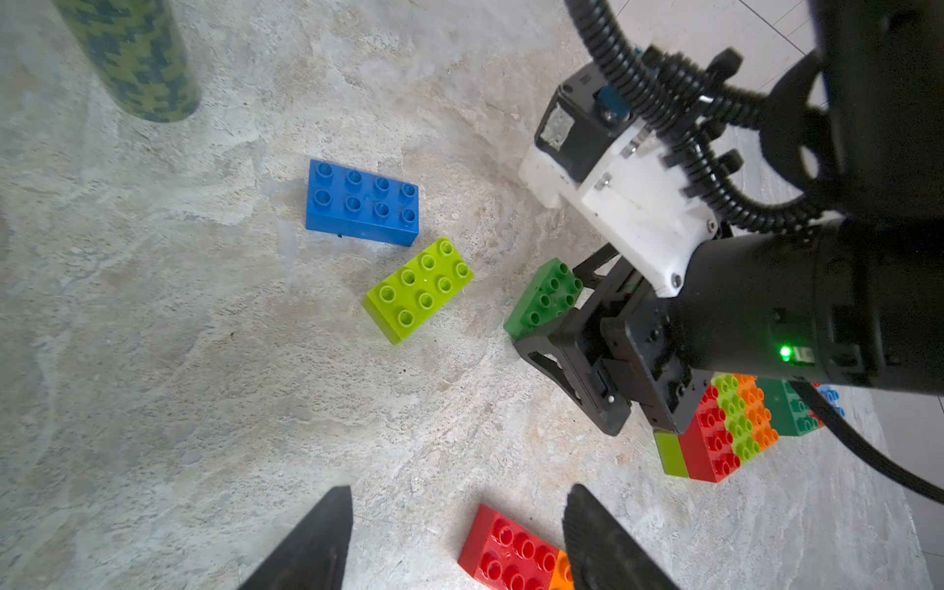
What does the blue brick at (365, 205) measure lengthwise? Estimated 2.3 inches.
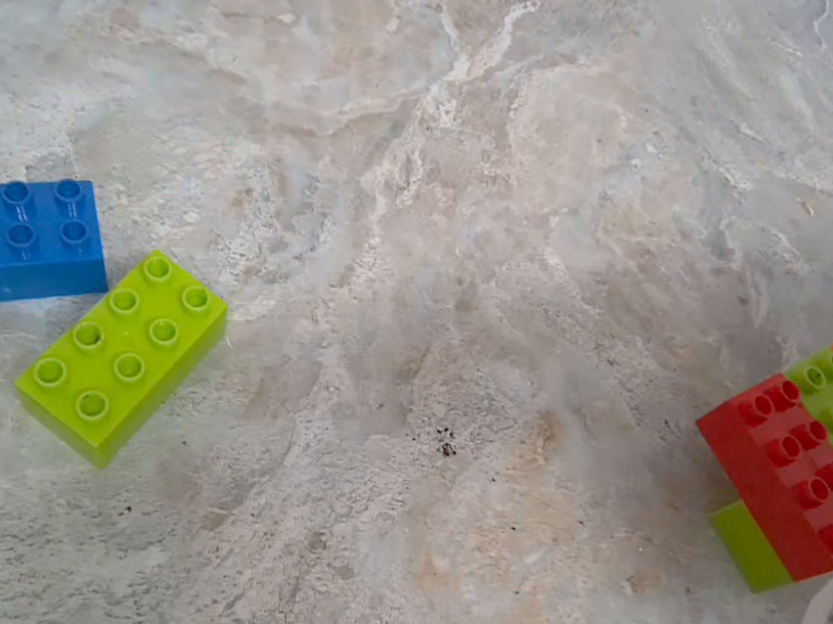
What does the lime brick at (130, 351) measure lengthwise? Estimated 2.5 inches.
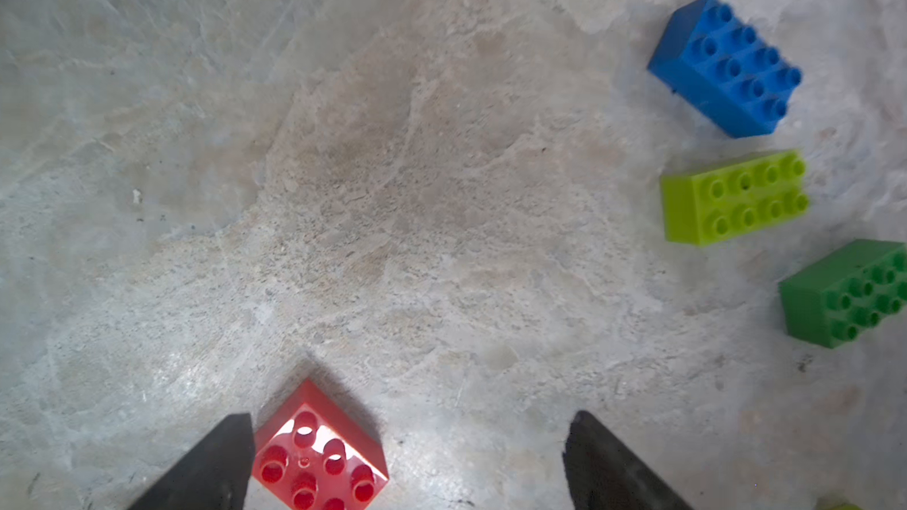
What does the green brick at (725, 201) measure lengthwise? Estimated 2.6 inches.
